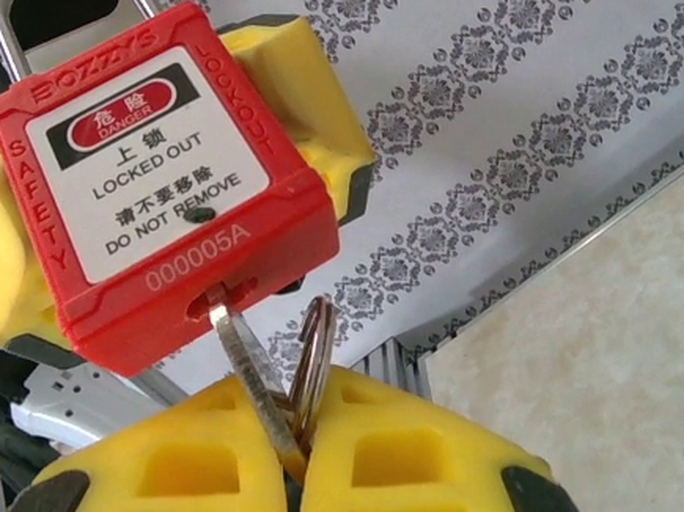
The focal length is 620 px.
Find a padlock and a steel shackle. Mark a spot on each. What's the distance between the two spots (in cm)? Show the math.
Padlock: at (164, 189), depth: about 8.5 cm
Steel shackle: at (14, 63), depth: about 11.3 cm
Gap across the image: about 3.9 cm
Depth gap = 11.3 - 8.5 = 2.8 cm
Distance = sqrt(gap across the image^2 + depth gap^2) = sqrt(3.9^2 + 2.8^2) = 4.8 cm
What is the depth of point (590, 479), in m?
0.436
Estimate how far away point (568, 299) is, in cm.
58.9
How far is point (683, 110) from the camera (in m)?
0.654
